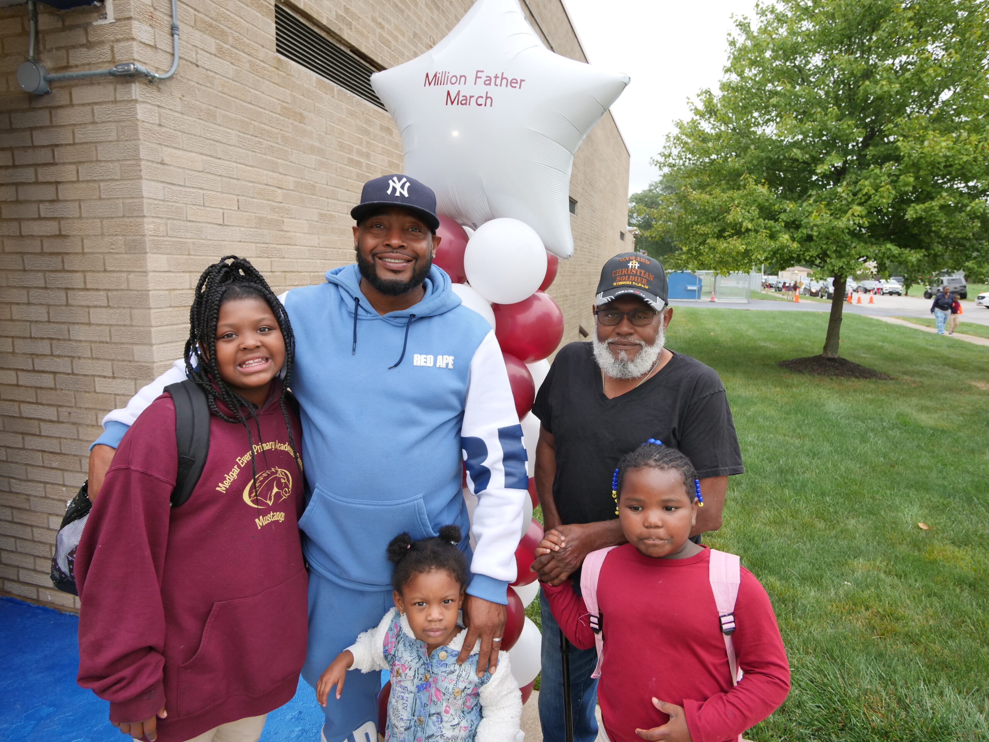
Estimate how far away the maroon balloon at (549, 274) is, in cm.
296.9
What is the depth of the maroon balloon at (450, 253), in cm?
269.5
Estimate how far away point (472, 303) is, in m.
2.514
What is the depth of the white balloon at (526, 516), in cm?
264.5
